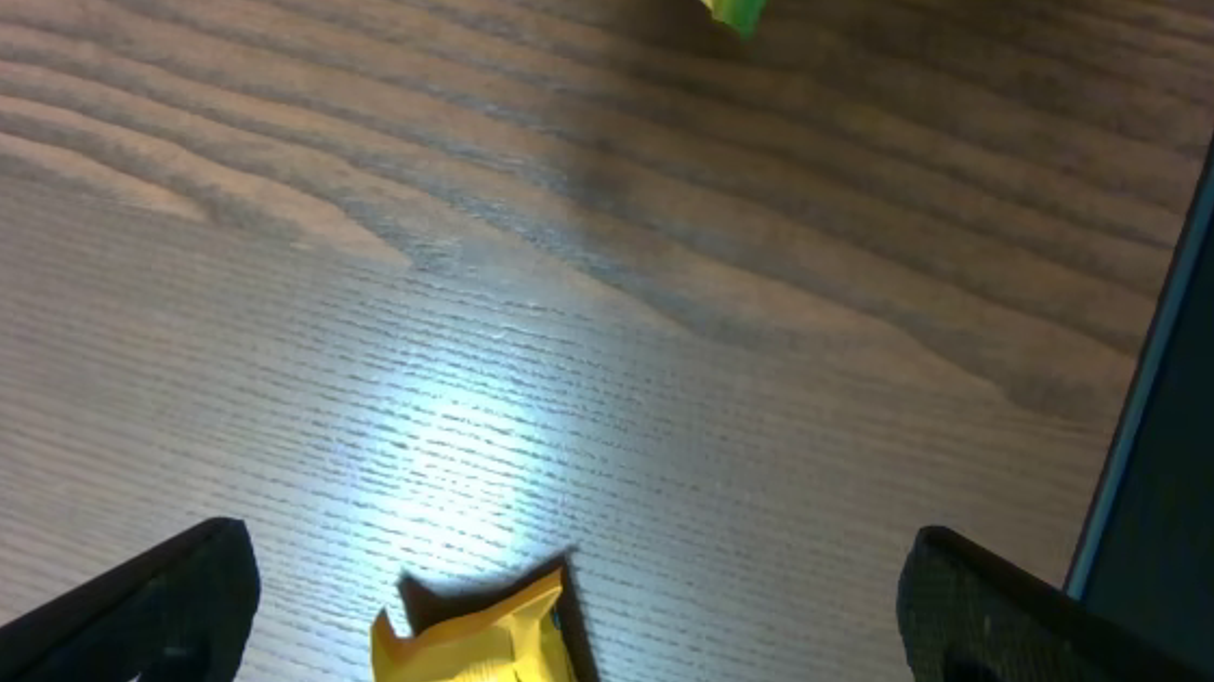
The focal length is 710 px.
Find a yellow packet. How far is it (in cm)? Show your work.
Position in the image: (492, 654)
Edge pixels: (374, 664), (562, 635)
Size in the image = √((562 - 374)² + (664 - 635)²) = 190 px
Real size ≈ 5.2 cm
Depth = focal length · real size / size in the image = 710 · 5.2 / 190 = 19.4 cm
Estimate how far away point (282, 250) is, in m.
0.195
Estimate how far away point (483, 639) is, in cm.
19.1
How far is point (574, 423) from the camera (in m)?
0.196
